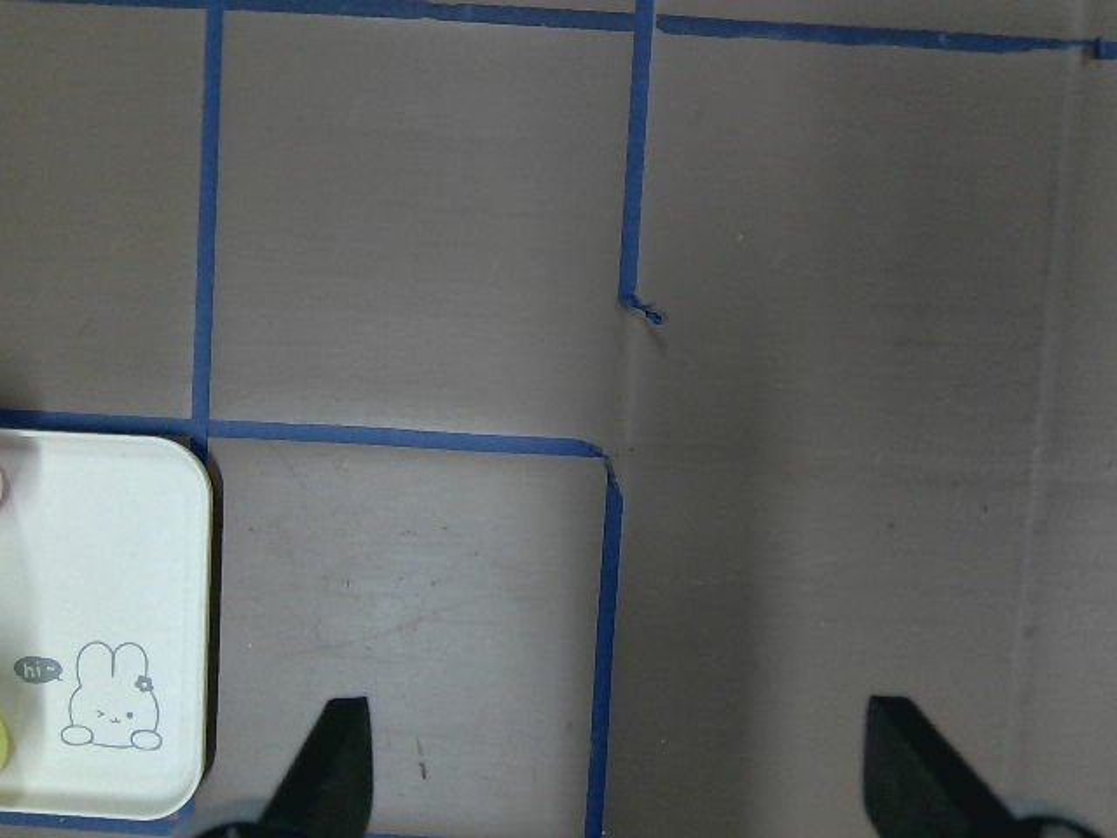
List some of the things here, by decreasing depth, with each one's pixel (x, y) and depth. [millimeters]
- white tray: [105, 540], 469 mm
- blue tape: [23, 419], 468 mm
- blue tape: [630, 248], 460 mm
- blue tape: [213, 44], 455 mm

